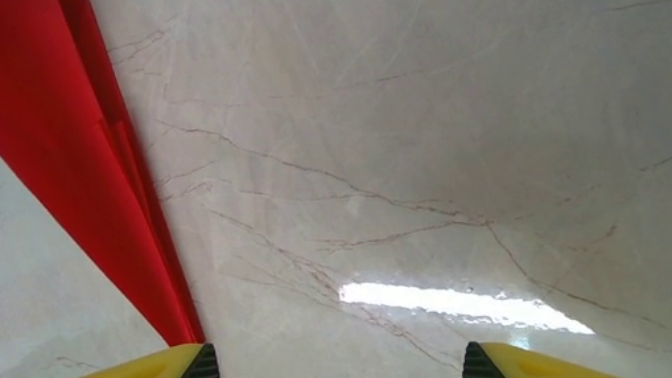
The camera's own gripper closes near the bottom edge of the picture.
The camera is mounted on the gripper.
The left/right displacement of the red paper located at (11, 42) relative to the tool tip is 11.6 centimetres left.
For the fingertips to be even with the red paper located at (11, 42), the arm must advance 11.6 centimetres.
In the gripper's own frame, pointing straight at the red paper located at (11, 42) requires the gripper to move up.
